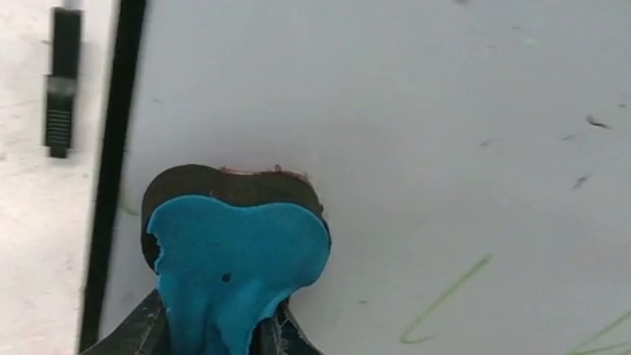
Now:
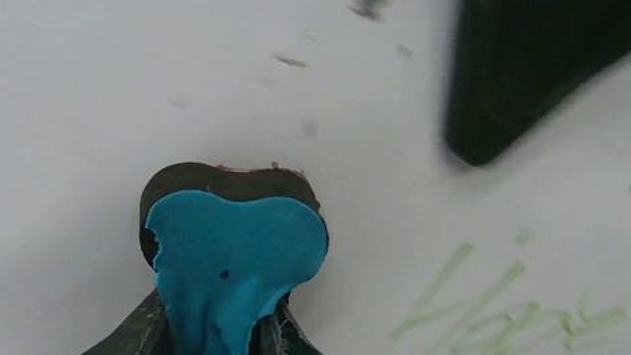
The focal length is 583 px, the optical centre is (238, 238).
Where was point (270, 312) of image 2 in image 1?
on the gripper
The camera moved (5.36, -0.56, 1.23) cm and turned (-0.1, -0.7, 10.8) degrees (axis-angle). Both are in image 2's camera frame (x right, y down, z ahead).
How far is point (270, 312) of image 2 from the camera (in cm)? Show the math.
Same point in image 1: it moves with the camera, so can't triangulate
Depth by eye ≈ 12.1 cm
